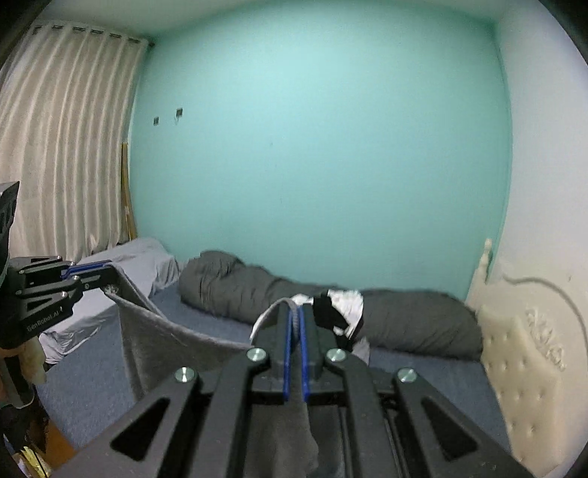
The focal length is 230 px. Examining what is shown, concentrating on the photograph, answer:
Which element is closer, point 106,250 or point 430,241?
point 430,241

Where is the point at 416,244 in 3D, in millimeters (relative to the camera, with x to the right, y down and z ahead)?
(685, 22, 1163)

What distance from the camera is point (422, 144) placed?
1.012 metres

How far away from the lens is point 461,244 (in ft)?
3.505

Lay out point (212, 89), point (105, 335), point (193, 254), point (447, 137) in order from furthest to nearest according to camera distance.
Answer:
1. point (193, 254)
2. point (212, 89)
3. point (447, 137)
4. point (105, 335)

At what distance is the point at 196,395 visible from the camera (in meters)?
0.060

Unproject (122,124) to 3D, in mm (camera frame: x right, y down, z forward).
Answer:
(-1457, -1008, 1378)

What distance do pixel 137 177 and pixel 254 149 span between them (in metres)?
1.172

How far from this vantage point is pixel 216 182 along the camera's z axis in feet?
4.681

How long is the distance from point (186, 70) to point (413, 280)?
2.147 m

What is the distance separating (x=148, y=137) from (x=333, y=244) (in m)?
1.689

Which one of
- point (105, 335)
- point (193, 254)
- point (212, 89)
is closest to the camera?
point (105, 335)

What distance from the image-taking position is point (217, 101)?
1267 millimetres

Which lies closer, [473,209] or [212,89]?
[473,209]

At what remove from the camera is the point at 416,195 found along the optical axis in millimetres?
1098

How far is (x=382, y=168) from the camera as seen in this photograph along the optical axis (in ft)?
3.672

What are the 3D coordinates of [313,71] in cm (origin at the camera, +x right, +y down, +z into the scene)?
(10.9, -96.3, 105.9)

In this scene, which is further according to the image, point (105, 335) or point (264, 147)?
point (264, 147)

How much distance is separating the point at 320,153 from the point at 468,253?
3.390 ft

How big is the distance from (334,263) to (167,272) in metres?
1.111

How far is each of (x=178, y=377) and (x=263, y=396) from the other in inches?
1.22

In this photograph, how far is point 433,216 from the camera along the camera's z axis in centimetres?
109.5

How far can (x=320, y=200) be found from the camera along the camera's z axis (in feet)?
4.159
